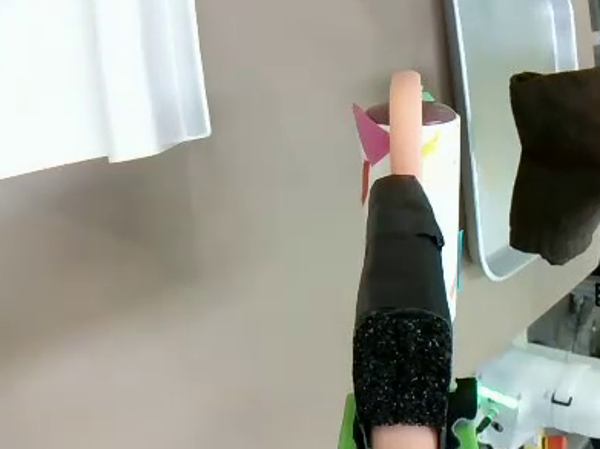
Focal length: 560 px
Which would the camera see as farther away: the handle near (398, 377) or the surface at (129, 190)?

The surface at (129, 190), I'd say.

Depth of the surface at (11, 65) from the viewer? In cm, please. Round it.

I'd say 27cm.

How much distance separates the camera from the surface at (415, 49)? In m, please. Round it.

I'd say 0.51m.

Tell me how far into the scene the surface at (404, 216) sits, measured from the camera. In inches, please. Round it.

Its depth is about 6in.

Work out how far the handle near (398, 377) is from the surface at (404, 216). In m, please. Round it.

Approximately 0.05m.

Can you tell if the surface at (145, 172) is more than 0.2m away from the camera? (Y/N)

Y

